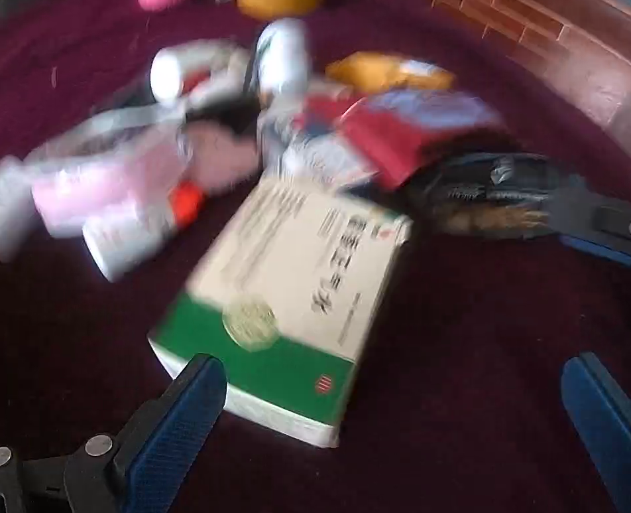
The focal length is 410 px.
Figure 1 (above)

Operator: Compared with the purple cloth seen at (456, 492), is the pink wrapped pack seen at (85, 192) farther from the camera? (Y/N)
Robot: Y
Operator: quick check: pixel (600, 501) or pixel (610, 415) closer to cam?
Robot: pixel (610, 415)
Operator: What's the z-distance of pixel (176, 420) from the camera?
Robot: approx. 87 mm
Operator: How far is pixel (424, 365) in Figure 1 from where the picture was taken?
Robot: approx. 193 mm
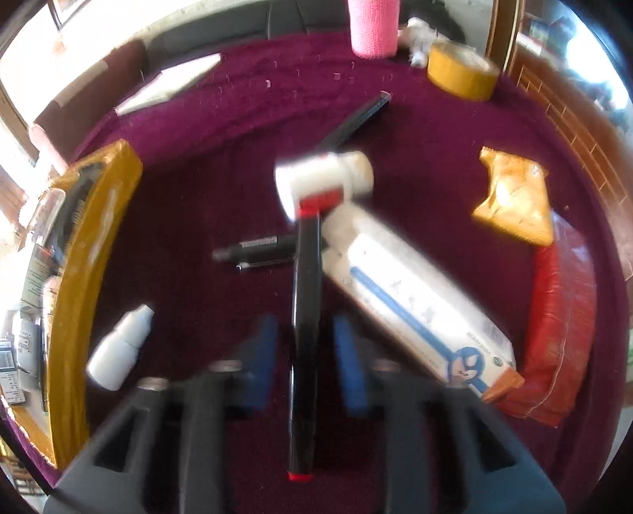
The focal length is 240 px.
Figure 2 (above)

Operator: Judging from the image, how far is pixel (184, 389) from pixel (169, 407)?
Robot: approx. 8 mm
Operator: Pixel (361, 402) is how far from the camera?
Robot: approx. 61 mm
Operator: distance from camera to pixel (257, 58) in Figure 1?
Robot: approx. 269 mm
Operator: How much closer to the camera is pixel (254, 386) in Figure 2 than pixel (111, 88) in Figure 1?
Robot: 237 mm
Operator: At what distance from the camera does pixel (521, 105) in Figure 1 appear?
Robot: approx. 353 mm
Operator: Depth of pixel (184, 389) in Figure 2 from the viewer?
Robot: approx. 63 mm
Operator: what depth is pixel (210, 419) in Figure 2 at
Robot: approx. 50 mm
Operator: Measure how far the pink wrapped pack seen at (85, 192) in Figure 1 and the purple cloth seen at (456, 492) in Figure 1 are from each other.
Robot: approx. 226 mm
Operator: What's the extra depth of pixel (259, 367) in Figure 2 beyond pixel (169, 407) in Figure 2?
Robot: approx. 21 mm
